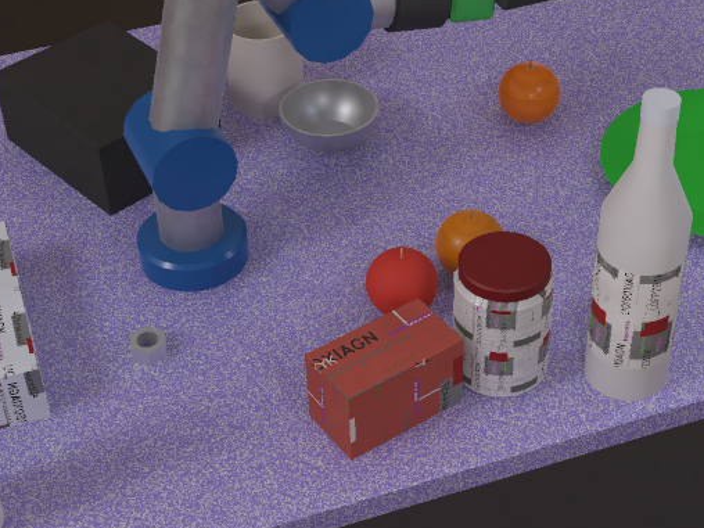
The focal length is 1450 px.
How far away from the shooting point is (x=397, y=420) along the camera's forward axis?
1.256 metres

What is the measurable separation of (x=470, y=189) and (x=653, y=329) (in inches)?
13.85

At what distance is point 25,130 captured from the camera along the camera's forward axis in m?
1.575

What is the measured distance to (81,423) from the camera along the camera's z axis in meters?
1.294

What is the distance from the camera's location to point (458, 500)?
2.136 metres

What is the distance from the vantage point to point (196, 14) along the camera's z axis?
1.257 m

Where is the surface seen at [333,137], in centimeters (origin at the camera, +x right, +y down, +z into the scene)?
(-2.0, -13.4, 153.9)

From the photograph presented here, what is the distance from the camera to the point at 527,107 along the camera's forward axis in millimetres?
1579

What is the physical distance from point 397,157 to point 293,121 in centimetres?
12.4

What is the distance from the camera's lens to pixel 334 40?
133.6 cm

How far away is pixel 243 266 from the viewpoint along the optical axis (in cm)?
143.9

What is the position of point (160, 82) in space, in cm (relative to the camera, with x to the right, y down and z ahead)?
(-17.3, -16.3, 131.0)

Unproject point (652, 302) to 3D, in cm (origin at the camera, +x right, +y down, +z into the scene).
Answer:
(25.4, 3.3, 121.4)

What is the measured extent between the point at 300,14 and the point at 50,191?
0.397 metres

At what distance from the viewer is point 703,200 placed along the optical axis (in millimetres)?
1499
